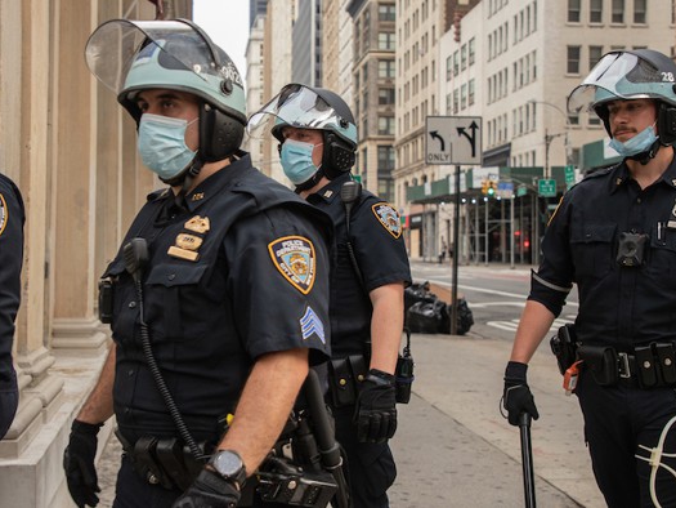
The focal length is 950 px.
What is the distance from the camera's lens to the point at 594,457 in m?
3.83

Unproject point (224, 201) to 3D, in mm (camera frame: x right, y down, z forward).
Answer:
(-300, -138, 2491)

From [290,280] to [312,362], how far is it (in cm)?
28

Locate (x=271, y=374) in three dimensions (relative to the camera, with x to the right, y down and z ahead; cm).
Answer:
(-16, 30, 232)

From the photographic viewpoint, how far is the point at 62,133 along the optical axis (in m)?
8.04

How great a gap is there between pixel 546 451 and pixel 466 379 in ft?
12.1

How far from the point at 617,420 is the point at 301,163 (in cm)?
184

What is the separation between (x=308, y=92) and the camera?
4.63m

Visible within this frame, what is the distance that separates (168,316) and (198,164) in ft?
1.55

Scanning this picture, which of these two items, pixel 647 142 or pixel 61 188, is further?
pixel 61 188

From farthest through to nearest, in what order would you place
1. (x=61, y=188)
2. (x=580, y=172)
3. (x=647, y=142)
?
(x=580, y=172)
(x=61, y=188)
(x=647, y=142)

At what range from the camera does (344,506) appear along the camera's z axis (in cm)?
266

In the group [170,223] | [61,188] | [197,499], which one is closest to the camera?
[197,499]

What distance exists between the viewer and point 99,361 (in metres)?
7.76

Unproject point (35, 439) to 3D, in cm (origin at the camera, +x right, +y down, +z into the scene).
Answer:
(-145, 88, 445)

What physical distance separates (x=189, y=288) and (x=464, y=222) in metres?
71.8

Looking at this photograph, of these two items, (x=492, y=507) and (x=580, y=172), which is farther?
(x=580, y=172)

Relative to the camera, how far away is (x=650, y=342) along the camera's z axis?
143 inches

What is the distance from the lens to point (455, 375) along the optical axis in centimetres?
1113

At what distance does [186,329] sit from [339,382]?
1745 mm

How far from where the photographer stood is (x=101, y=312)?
272cm

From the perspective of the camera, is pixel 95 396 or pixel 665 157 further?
pixel 665 157

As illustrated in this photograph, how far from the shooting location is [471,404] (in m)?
9.24
